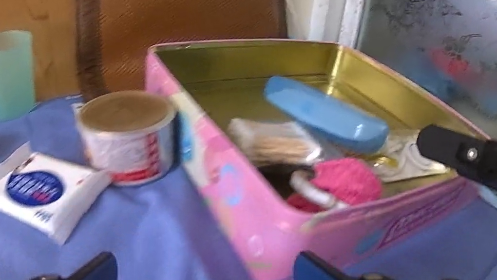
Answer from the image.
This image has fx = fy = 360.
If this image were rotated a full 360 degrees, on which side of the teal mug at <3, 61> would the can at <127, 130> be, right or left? right
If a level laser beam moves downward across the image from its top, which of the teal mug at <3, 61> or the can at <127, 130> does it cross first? the teal mug
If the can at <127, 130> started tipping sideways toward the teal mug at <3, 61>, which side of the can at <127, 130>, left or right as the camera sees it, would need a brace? left
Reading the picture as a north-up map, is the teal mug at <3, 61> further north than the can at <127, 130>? yes
